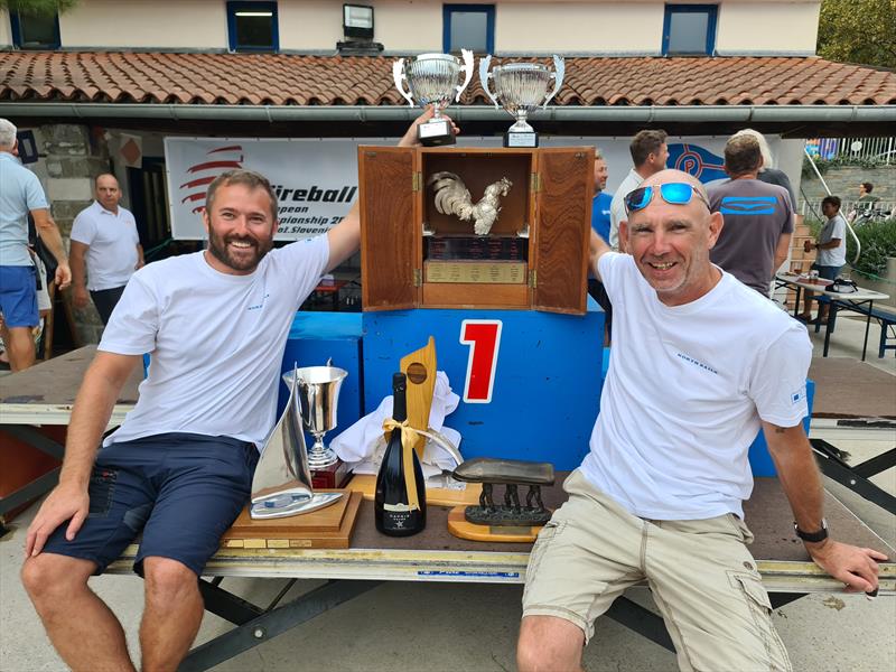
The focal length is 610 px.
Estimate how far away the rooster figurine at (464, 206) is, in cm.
267.6
